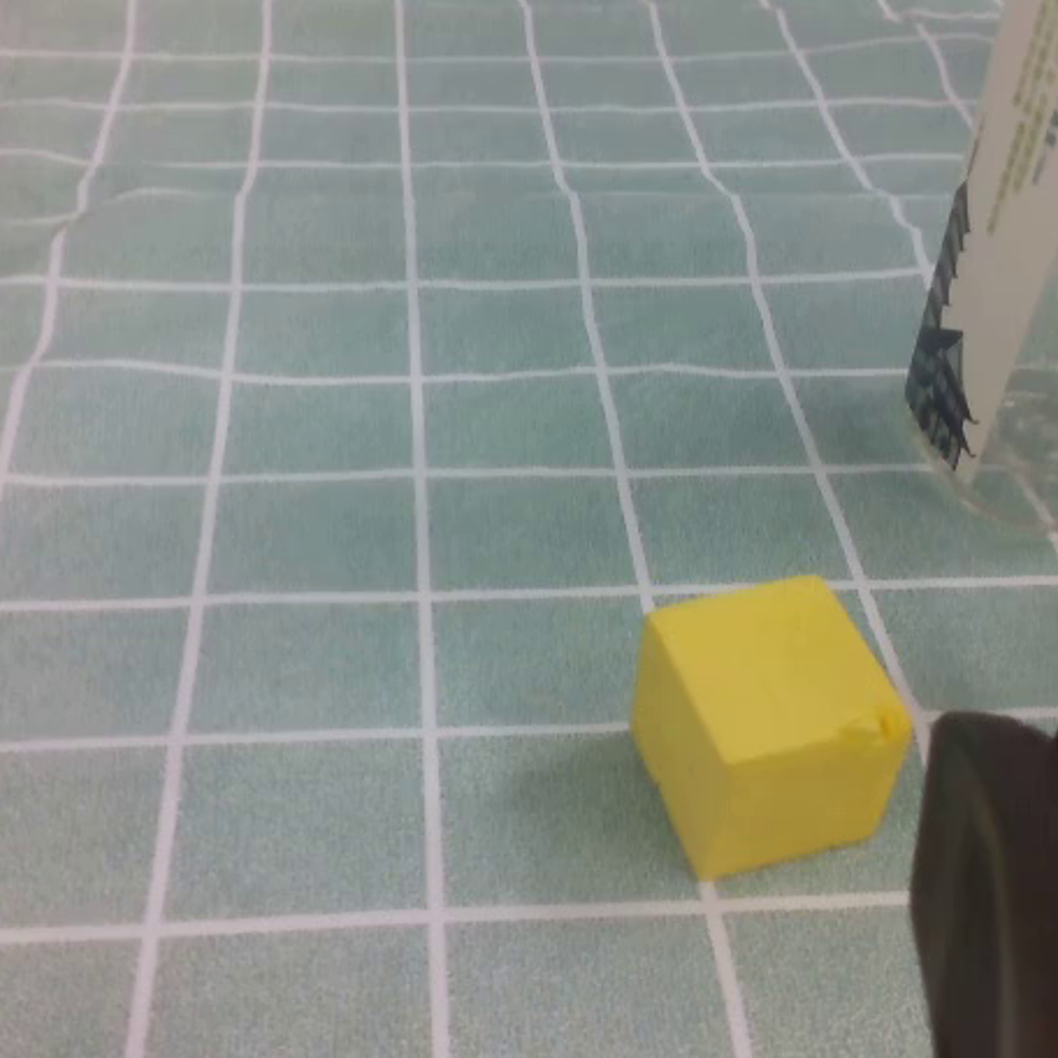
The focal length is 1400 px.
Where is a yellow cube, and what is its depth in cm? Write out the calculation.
Location: (766, 722)
Edges: (738, 590), (805, 856)
Size in pixels = sqrt((805 - 738)^2 + (856 - 590)^2) = 274 px
Physical size: about 4.8 cm
Depth = focal length * physical size / size in pixels = 1400 * 4.8 / 274 = 24.5 cm
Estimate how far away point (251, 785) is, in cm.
26.0
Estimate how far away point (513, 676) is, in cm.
28.2
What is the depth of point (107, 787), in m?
0.26
